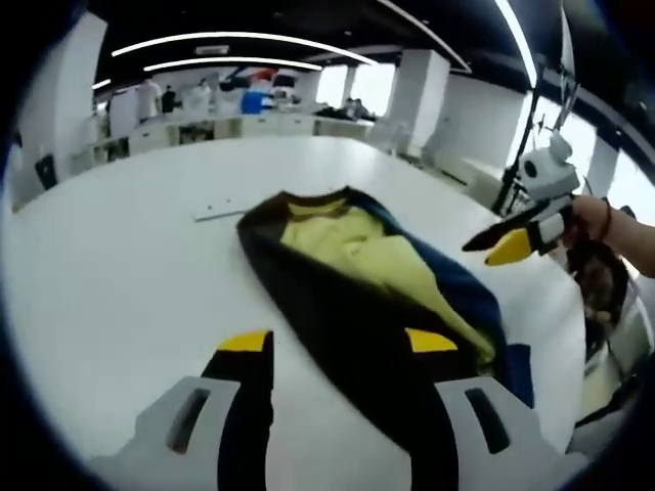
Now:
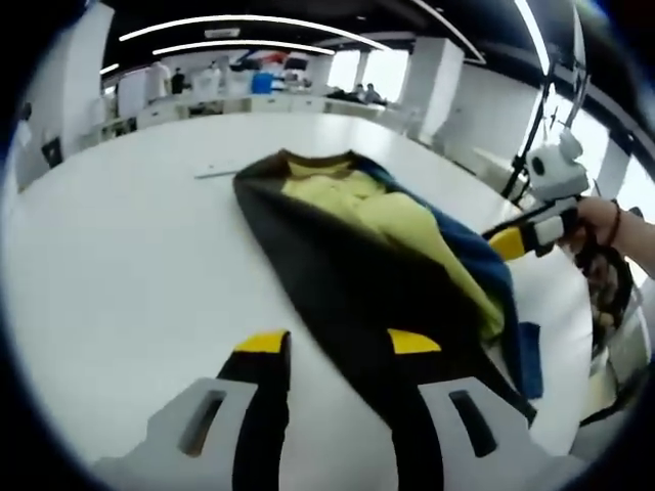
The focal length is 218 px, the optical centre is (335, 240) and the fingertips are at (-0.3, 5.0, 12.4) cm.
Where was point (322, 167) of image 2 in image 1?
[321, 205]
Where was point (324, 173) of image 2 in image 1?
[323, 212]
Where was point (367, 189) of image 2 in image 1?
[365, 228]
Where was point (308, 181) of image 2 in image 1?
[308, 224]
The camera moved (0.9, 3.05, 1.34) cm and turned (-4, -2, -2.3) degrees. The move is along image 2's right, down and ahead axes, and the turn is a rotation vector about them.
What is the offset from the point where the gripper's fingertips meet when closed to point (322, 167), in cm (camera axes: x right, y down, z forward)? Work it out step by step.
In image 1: (321, 205)
Lens distortion: too large to triangulate
Estimated depth ≈ 30.9 cm
Right of the camera ≈ -1.9 cm
Down from the camera ≈ -10.9 cm
From the fingertips = (right, down, depth) - fingertips = (-1.9, -10.9, 30.9) - (-0.3, 5.0, 12.4) = (-1.6, -15.9, 18.5) cm
If I closed now, would that point be between the fingertips? no
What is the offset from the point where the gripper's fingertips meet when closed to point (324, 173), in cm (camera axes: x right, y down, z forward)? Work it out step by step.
In image 1: (323, 212)
Lens distortion: too large to triangulate
Estimated depth ≈ 30.6 cm
Right of the camera ≈ -1.5 cm
Down from the camera ≈ -9.8 cm
From the fingertips = (right, down, depth) - fingertips = (-1.5, -9.8, 30.6) - (-0.3, 5.0, 12.4) = (-1.2, -14.8, 18.2) cm
If I closed now, would that point be between the fingertips? no
